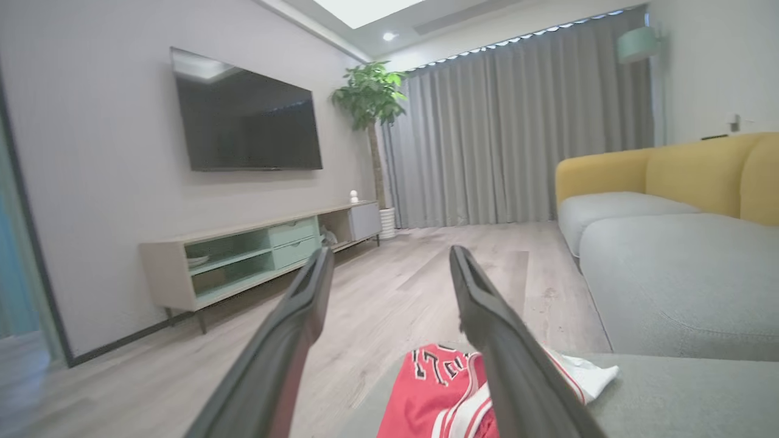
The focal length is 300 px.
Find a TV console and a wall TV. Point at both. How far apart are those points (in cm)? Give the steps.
TV console: at (255, 249), depth ≈ 196.8 cm
Wall TV: at (244, 118), depth ≈ 205.0 cm
Offset in the image plane ≈ 92.1 cm
Depth offset = 205.0 - 196.8 = 8.2 cm
Straight-line distance = √(offset in the image plane² + depth offset²) = √(92.1² + 8.2²) = 92.5 cm
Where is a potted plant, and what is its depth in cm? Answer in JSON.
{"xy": [370, 97], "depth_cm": 309.7}
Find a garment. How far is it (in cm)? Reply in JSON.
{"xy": [438, 395], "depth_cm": 30.9}
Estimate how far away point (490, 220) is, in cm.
365.7
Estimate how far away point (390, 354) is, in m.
1.152
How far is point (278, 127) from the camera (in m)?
2.321
